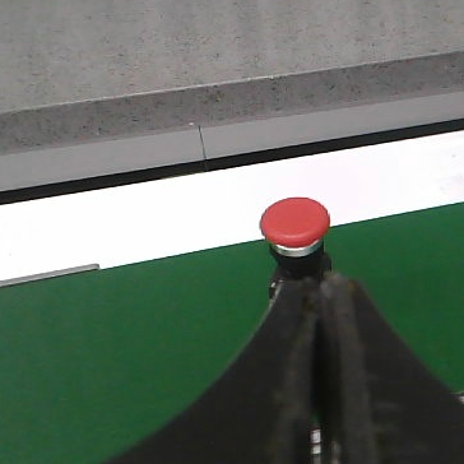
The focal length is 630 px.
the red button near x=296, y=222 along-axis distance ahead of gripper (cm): 19.5
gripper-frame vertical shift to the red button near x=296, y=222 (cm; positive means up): -6.0
